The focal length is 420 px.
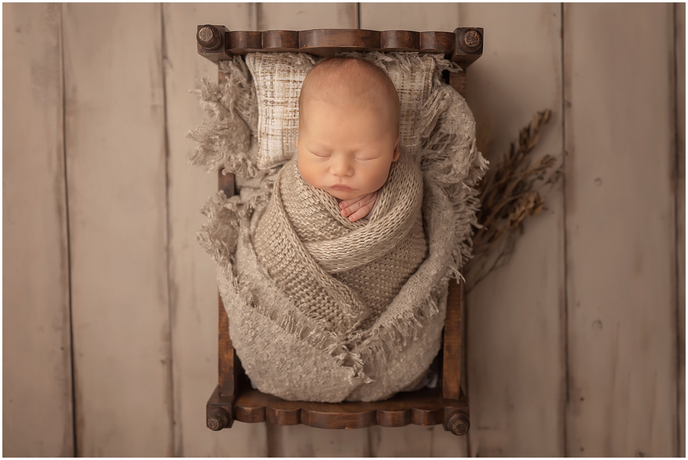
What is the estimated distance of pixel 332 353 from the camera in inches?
24.6

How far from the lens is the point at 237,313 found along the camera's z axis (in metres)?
0.63

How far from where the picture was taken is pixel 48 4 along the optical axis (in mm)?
789

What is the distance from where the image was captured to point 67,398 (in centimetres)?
84

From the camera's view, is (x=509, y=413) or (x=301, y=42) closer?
(x=301, y=42)

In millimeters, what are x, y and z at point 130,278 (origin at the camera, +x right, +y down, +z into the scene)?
(-417, 94, 815)

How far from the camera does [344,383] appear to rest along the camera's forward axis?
2.08 feet

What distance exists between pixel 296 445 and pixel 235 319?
1.19 ft

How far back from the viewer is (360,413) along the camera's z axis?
637mm

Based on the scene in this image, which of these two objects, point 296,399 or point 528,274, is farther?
point 528,274

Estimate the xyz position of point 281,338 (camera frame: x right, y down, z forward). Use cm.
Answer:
(-9, 16, 62)

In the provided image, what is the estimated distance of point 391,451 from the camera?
2.72 ft

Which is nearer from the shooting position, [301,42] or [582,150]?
[301,42]

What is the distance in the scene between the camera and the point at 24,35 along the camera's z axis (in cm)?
79

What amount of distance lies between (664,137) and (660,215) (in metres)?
0.15

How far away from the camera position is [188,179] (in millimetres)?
798

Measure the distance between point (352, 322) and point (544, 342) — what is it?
427 mm

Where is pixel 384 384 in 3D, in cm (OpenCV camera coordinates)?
(6, 24, 65)

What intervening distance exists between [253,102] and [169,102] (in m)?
0.23

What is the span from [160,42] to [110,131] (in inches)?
7.6

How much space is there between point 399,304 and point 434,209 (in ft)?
0.52
